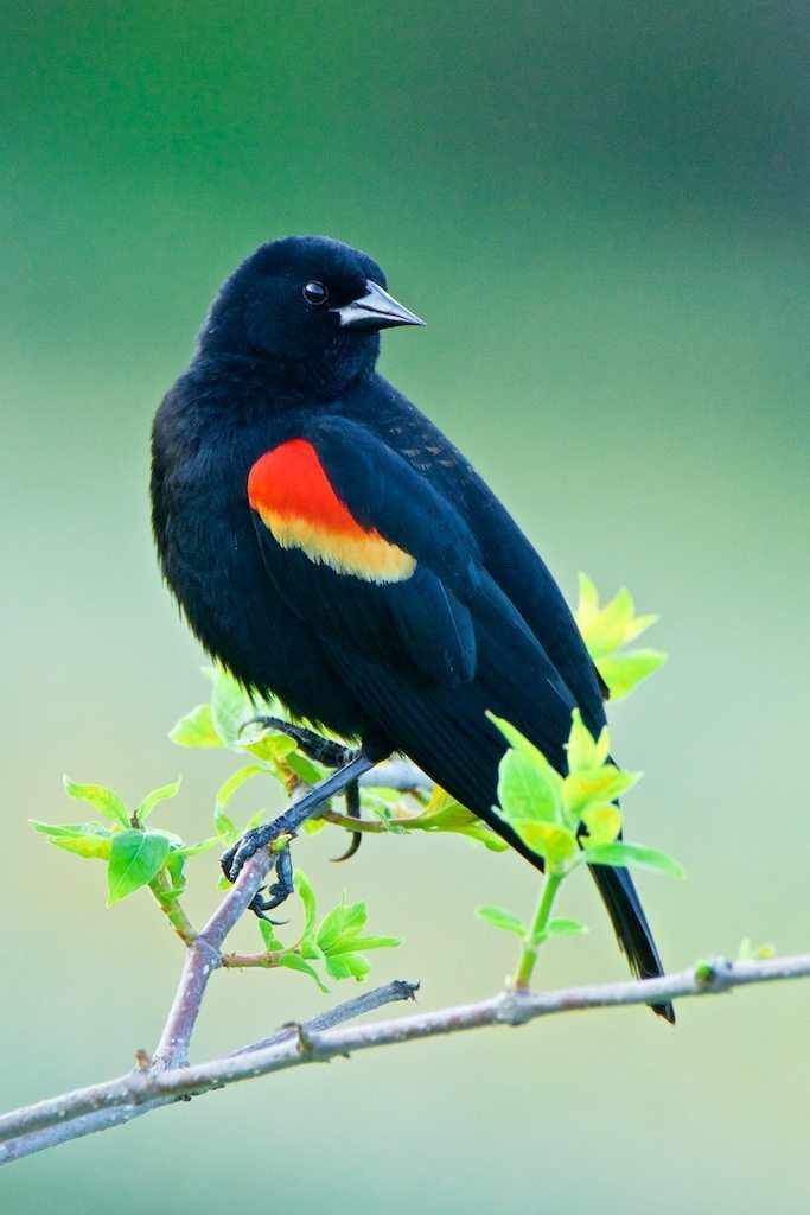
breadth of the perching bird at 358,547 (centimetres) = 7.5
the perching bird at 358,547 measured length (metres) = 0.200
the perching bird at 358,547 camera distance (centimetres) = 53.3
